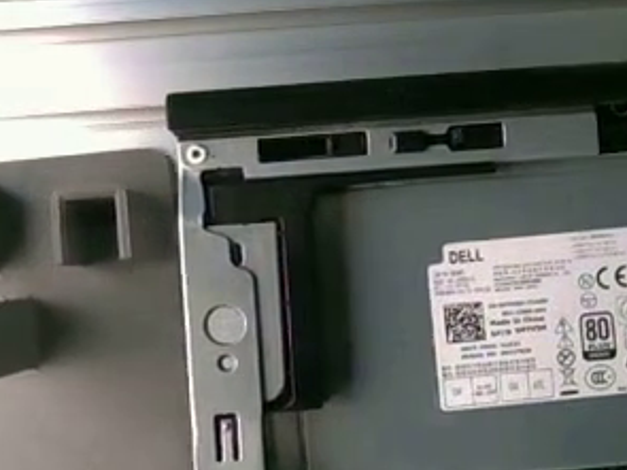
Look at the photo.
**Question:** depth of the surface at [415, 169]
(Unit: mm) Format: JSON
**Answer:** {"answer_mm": 208}

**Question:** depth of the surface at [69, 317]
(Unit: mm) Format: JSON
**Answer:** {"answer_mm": 373}

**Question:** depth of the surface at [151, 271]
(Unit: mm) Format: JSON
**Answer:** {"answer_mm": 372}

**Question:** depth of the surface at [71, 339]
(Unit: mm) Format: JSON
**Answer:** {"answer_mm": 373}

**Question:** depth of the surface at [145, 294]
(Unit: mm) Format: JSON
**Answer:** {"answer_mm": 372}

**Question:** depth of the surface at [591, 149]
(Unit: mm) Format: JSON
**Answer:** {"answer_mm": 205}

